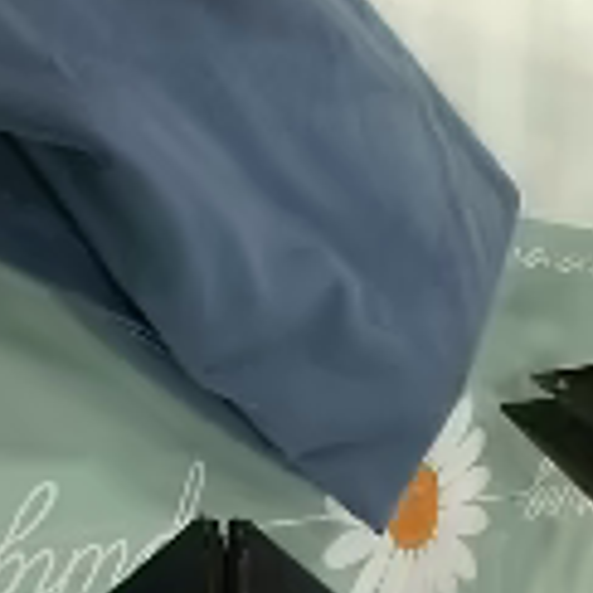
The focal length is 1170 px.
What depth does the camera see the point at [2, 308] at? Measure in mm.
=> 340 millimeters.
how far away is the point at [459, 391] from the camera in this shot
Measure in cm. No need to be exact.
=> It's roughly 52 centimeters from the lens.
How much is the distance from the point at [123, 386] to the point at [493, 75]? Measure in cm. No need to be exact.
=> Just about 25 centimeters.
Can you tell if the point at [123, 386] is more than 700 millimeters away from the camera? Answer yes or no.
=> no
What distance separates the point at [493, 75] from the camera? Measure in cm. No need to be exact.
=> 54 centimeters from the camera.
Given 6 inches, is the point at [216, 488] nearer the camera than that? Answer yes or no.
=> no
